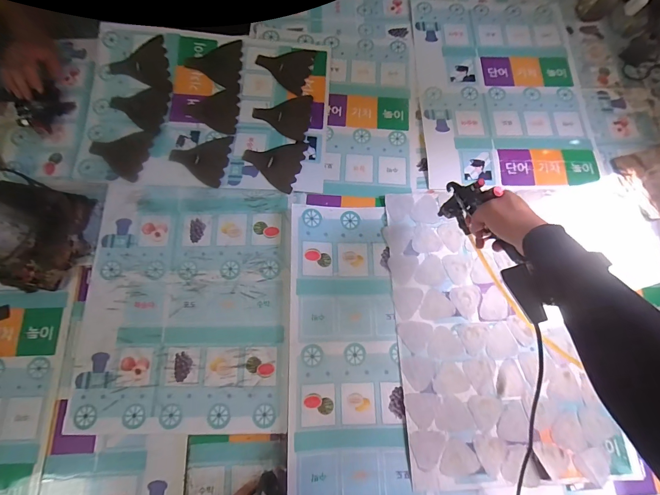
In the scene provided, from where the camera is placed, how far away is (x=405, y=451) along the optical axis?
548 millimetres

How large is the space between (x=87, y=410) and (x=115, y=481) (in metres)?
0.135

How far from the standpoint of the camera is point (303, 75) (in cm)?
73.0

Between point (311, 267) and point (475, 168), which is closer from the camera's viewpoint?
point (311, 267)

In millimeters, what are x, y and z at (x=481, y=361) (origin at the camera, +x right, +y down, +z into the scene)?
(276, 208, 586)

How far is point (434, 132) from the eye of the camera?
2.306 feet

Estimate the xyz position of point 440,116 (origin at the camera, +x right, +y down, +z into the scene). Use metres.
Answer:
(0.245, -0.290, 0.712)

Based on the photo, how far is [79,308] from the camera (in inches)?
24.44

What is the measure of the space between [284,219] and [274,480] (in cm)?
42.7

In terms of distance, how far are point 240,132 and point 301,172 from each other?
165mm

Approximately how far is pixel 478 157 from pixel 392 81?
263 mm

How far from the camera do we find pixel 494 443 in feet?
1.793

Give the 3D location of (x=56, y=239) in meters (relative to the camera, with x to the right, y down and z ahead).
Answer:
(-0.512, -0.015, 0.602)

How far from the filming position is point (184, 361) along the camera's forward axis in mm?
598

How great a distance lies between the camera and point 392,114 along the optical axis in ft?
2.354

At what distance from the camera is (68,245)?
61.3 cm

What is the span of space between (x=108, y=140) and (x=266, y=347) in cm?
55.2

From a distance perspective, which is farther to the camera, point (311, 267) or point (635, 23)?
point (635, 23)

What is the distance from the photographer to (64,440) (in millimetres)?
597

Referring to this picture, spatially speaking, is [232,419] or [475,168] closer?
[232,419]

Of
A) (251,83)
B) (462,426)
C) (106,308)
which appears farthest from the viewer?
(251,83)

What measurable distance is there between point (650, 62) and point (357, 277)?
837 mm

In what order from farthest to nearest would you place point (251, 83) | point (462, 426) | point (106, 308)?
1. point (251, 83)
2. point (106, 308)
3. point (462, 426)
